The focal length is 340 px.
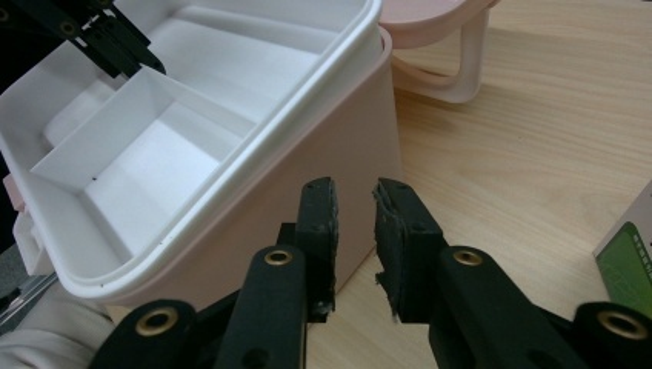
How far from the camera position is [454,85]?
0.837 ft

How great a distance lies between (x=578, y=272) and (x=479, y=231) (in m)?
0.055

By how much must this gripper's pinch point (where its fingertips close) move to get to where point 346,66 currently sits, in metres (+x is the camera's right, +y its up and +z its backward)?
(-0.001, 0.050, -0.011)

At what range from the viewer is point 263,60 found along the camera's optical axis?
0.643 feet

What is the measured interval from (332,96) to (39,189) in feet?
0.439

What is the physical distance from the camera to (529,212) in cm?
21.0

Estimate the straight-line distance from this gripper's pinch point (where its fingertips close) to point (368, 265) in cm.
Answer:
11.7

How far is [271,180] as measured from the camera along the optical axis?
11.8 centimetres

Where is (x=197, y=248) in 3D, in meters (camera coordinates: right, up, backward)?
(-0.041, -0.020, -0.106)

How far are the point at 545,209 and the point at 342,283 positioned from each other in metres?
0.136

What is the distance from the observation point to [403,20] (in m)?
0.178

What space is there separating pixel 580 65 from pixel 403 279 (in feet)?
0.987

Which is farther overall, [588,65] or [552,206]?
[588,65]

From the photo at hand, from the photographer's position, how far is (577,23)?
0.307m

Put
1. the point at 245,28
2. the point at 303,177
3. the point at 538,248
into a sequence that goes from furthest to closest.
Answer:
1. the point at 245,28
2. the point at 538,248
3. the point at 303,177

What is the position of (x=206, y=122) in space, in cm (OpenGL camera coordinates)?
(-6.3, 3.3, -17.7)

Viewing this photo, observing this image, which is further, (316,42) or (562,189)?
(562,189)

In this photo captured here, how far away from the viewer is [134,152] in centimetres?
17.9

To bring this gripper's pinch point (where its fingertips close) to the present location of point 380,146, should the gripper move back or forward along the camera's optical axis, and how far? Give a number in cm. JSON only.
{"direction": "forward", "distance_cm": 5.9}

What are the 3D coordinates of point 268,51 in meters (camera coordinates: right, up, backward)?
(-0.034, 0.079, -0.200)

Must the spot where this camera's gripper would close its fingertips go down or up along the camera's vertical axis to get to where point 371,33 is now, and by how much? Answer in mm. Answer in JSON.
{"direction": "up", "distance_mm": 63}

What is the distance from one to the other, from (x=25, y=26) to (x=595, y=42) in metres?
0.403

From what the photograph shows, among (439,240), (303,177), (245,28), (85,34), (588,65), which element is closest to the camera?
(439,240)

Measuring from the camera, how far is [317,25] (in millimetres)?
176

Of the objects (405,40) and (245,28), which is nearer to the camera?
(405,40)

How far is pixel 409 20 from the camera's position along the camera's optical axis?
17.6cm

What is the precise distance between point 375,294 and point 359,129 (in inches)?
4.32
